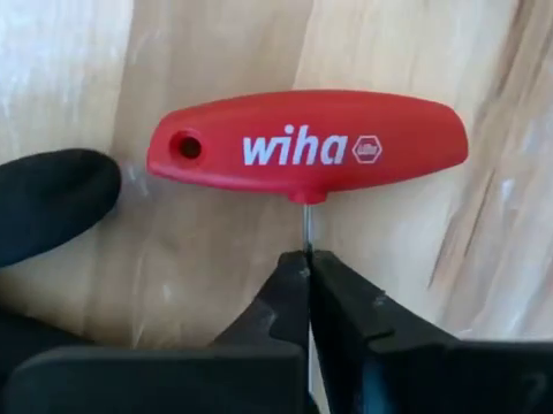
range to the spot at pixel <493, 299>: 10.4 cm.
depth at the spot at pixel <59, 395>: 3.4 cm.
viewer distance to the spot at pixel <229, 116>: 7.4 cm.
